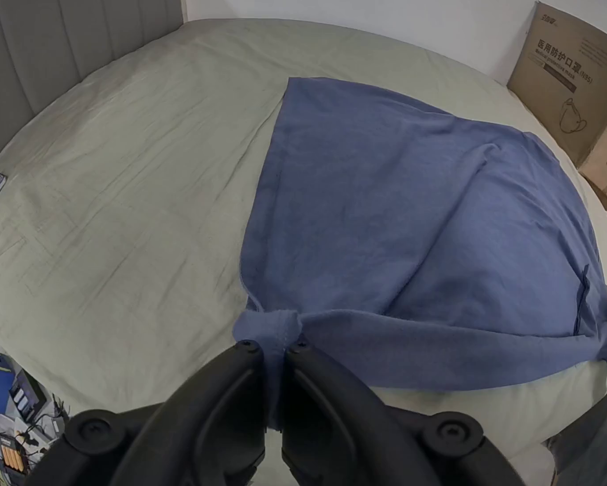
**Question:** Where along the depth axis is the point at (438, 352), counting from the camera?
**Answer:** Estimated at 13.9 cm.

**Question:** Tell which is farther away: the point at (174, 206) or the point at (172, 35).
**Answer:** Looks like the point at (172, 35).

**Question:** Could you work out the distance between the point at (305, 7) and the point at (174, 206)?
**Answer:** Somewhere around 102.3 cm.

